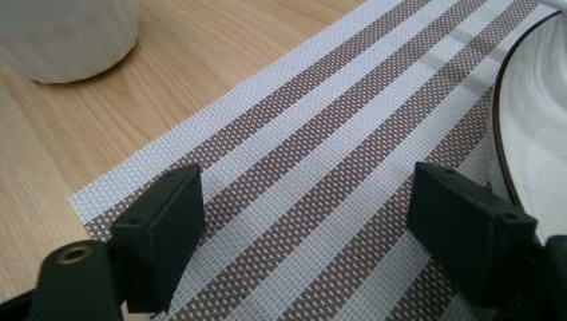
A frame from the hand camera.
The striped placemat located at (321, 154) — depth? I'd say 0.117 meters.
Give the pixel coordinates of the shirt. I can't see the shirt here.
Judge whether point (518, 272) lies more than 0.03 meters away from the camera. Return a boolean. True
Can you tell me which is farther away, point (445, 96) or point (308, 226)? Point (445, 96) sits farther back.
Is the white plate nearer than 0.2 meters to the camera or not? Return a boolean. True
